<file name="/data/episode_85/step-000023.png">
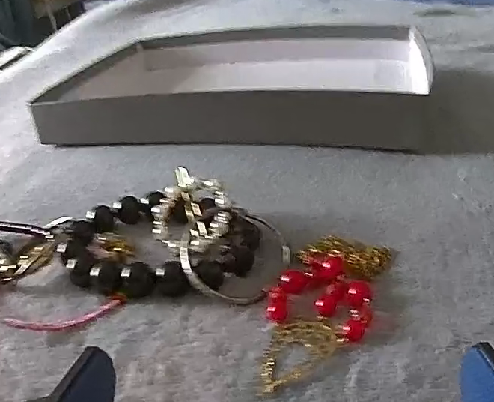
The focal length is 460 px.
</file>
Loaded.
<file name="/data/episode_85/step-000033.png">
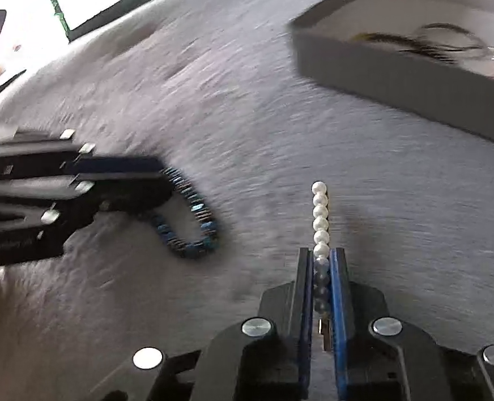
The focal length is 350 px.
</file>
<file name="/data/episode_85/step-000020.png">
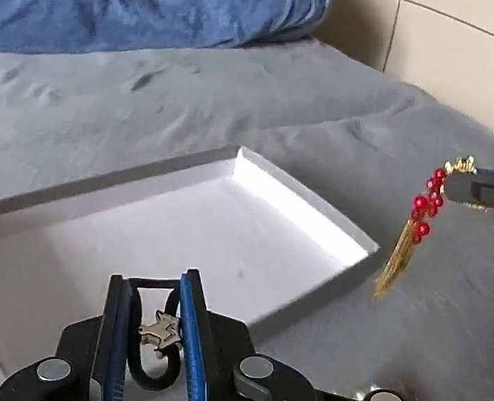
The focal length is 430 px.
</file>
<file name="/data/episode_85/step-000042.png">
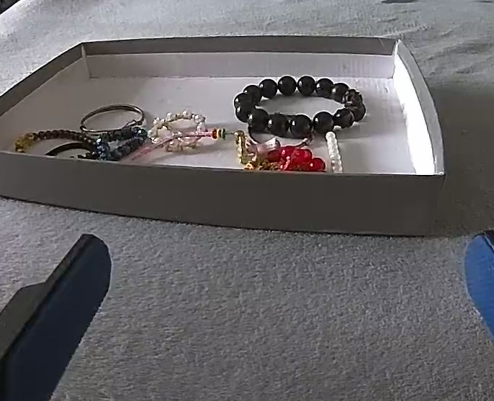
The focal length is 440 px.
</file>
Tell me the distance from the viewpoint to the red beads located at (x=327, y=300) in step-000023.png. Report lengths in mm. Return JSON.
{"estimate_mm": 167}
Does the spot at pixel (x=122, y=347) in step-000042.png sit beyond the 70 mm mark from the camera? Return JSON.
{"estimate": true}
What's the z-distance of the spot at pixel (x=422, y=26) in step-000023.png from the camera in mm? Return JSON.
{"estimate_mm": 567}
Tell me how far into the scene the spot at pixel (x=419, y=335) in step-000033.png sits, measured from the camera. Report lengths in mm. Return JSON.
{"estimate_mm": 70}
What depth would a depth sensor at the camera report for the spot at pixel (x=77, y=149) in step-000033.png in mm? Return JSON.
{"estimate_mm": 189}
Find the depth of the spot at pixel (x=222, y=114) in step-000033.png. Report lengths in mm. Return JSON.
{"estimate_mm": 213}
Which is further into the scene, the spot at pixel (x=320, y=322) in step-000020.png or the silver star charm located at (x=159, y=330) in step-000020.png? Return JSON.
{"estimate": "spot at pixel (x=320, y=322) in step-000020.png"}
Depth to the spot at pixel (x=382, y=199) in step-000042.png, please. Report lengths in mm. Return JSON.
{"estimate_mm": 195}
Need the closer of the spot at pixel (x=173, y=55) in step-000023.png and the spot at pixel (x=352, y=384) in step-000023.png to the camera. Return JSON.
{"estimate": "spot at pixel (x=352, y=384) in step-000023.png"}
